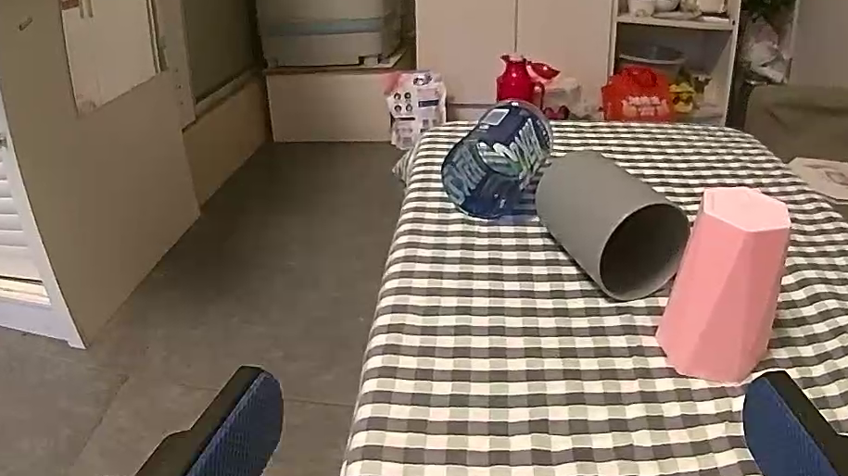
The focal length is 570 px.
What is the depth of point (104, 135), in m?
1.034
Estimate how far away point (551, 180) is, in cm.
40.1
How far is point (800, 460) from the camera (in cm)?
8.1
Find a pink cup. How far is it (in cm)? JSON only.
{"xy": [725, 295], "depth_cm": 27.8}
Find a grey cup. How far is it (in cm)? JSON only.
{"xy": [606, 219], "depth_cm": 34.2}
